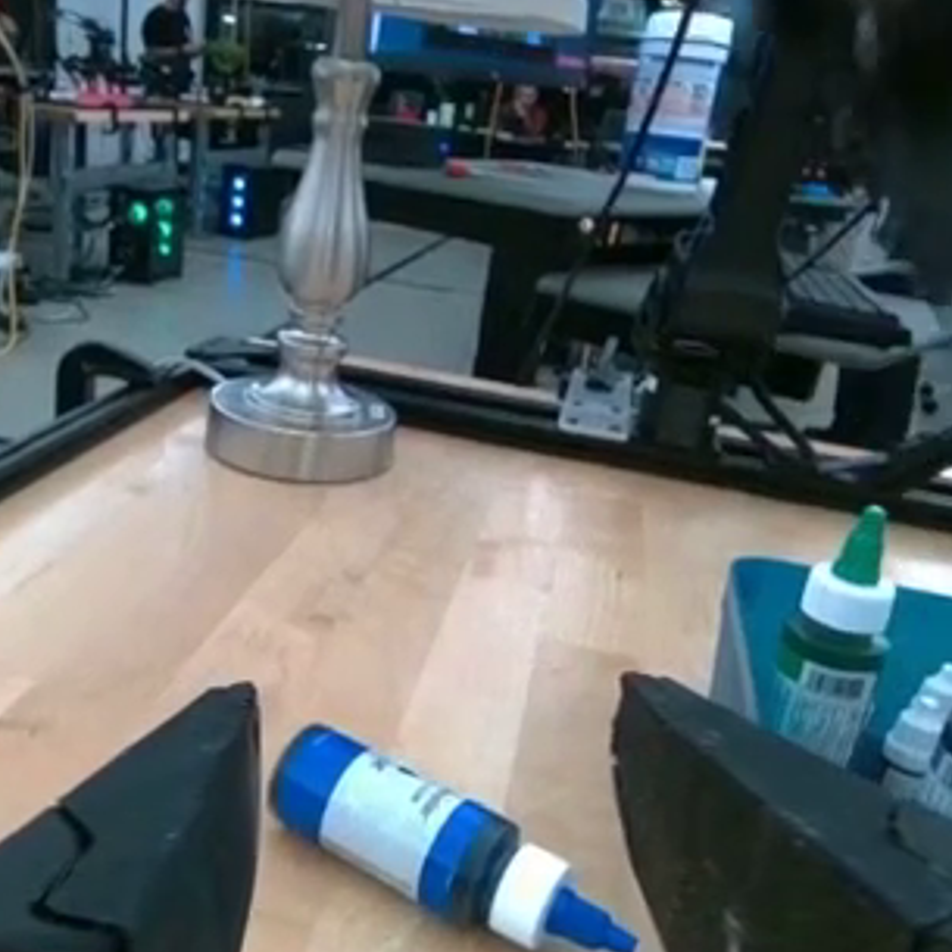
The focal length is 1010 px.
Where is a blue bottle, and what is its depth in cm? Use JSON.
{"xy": [360, 803], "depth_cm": 30.9}
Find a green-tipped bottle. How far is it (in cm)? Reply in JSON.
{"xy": [831, 641], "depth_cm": 32.8}
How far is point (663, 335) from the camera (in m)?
0.698
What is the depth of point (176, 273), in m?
4.672
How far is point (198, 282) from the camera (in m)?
4.494
